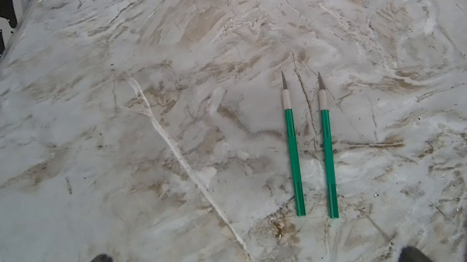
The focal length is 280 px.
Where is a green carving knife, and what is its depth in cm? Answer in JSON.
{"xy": [285, 93], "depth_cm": 28.6}
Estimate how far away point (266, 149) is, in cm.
27.1
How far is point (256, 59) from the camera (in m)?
0.308
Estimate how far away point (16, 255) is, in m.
0.249
